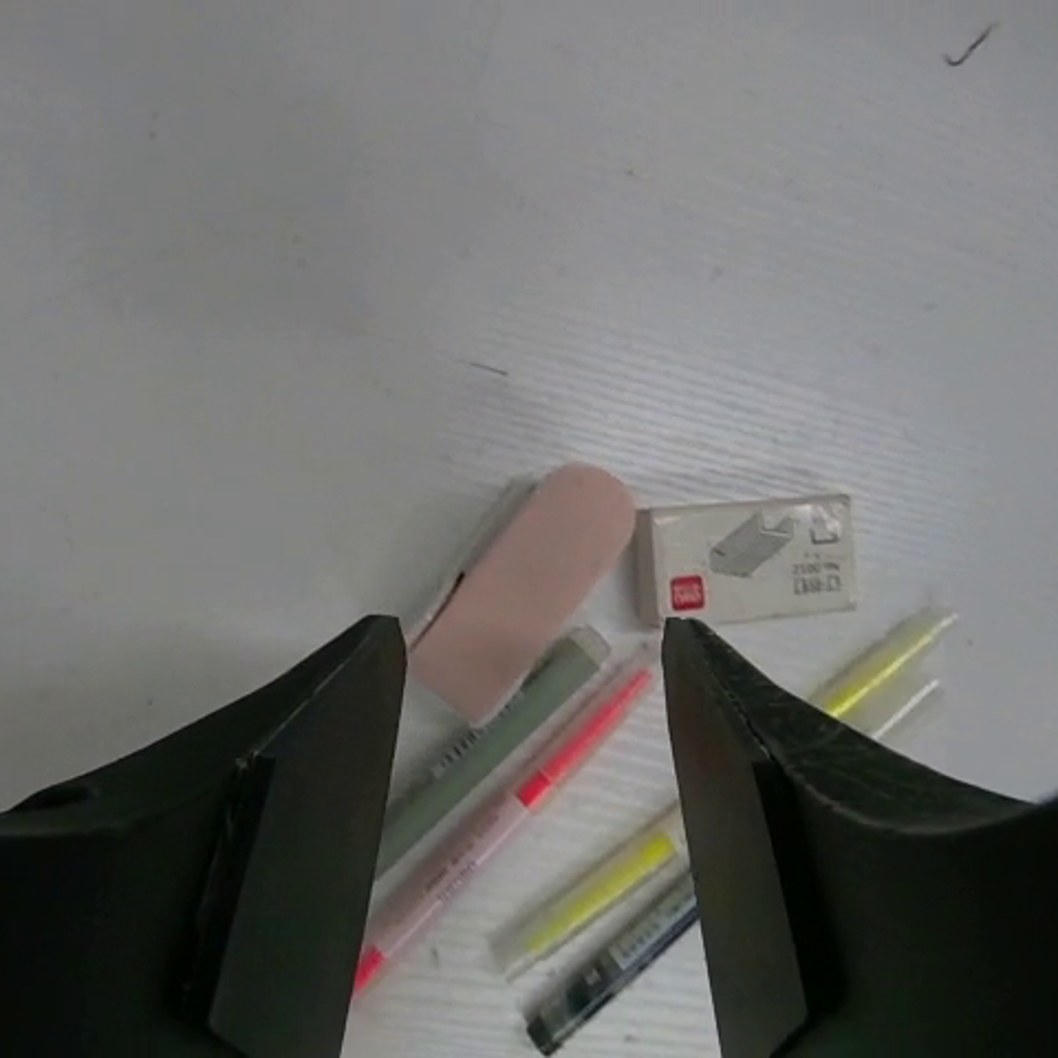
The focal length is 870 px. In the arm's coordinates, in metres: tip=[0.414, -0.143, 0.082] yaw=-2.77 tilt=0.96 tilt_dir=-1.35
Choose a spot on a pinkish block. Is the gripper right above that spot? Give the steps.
Pinkish block: pixel (536, 578)
Where the gripper would land: (502, 627)
Offset right in the image ~ 0.007 m
Offset up in the image ~ 0.010 m
Image right, in the arm's axes = (cos(yaw), sin(yaw)) = (cos(-2.77), sin(-2.77)) = (-0.932, -0.363)
Image up, in the arm's axes = (-sin(yaw), cos(yaw)) = (0.363, -0.932)
Move = offset right * image right + offset up * image up = 0.007 * (-0.932, -0.363) + 0.010 * (0.363, -0.932) = (-0.003, -0.012) m
Goal = tip + move = (0.414, -0.143) + (-0.003, -0.012) = (0.411, -0.155) m
Length of the move = sqrt((-0.003)**2 + (-0.012)**2) = 0.012 m
Lined up (within 0.02 m)? 0.012 < 0.02, so yes
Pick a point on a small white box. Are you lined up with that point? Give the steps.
Small white box: pixel (750, 558)
Where the gripper would land: (502, 627)
Offset right in the image ~ 0.065 m
Offset up in the image ~ 0.015 m
Image right, in the arm's axes = (cos(yaw), sin(yaw)) = (cos(-2.77), sin(-2.77)) = (-0.932, -0.363)
Image up, in the arm's axes = (-sin(yaw), cos(yaw)) = (0.363, -0.932)
Move = offset right * image right + offset up * image up = 0.065 * (-0.932, -0.363) + 0.015 * (0.363, -0.932) = (-0.055, -0.038) m
Goal = tip + move = (0.414, -0.143) + (-0.055, -0.038) = (0.359, -0.181) m
Length of the move = sqrt((-0.055)**2 + (-0.038)**2) = 0.067 m
Lined up (within 0.02 m)? 0.067 >= 0.02, so no
